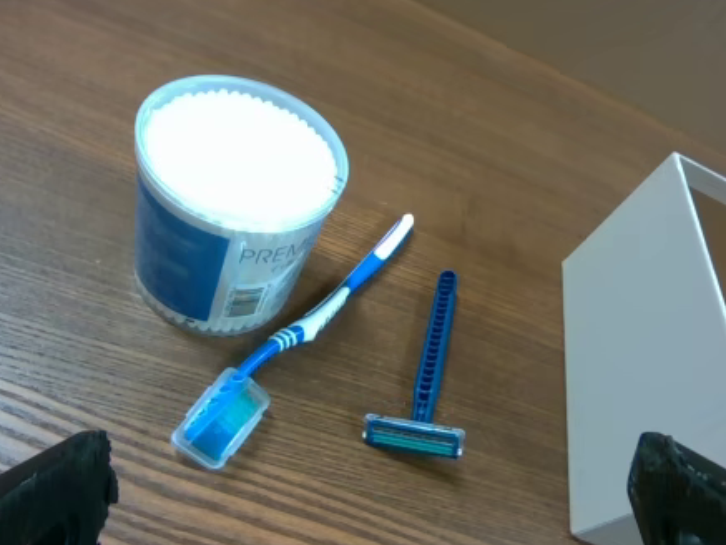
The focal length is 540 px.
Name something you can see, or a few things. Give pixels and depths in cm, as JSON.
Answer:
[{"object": "container", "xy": [658, 368], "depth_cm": 23.7}, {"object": "razor", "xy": [432, 346], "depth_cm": 27.6}, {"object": "jar", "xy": [190, 260], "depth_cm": 20.3}]

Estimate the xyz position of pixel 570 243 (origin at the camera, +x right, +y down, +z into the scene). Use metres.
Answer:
(0.150, -0.021, 0.384)

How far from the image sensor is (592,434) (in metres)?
0.260

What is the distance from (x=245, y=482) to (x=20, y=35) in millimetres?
290

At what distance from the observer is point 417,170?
374 mm

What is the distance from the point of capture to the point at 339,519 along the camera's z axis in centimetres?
21.4

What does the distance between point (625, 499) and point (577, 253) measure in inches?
6.71

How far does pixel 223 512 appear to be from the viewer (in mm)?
201

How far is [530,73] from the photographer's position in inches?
21.35

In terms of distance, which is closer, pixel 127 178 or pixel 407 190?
pixel 127 178

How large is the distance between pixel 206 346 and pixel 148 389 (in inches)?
1.20

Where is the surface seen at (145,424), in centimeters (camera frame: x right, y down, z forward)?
(-8.4, 5.9, 21.1)

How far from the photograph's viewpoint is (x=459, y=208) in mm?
364

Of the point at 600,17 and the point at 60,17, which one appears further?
the point at 600,17

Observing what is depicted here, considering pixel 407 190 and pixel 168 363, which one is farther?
pixel 407 190

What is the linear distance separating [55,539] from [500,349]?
0.815ft

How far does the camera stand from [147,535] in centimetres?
18.9

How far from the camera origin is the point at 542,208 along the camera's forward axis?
0.400m
